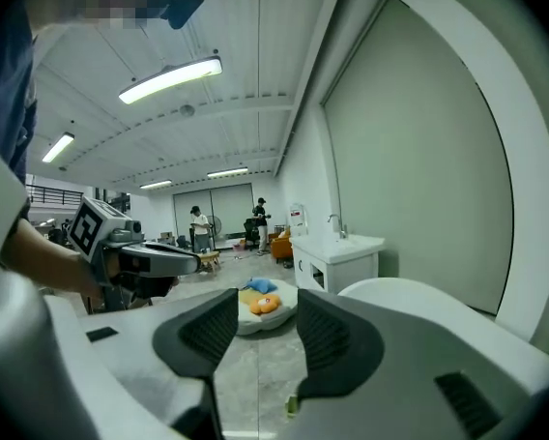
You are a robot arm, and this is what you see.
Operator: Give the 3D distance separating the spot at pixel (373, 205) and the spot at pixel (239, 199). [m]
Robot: 4.31m.
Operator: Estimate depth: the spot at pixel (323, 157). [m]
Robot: 1.66m.
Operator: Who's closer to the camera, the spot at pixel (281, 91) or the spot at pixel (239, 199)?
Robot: The spot at pixel (281, 91).
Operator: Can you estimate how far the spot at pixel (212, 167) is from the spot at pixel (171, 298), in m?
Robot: 3.45m.
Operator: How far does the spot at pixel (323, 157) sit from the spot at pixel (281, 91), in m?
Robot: 1.21m.
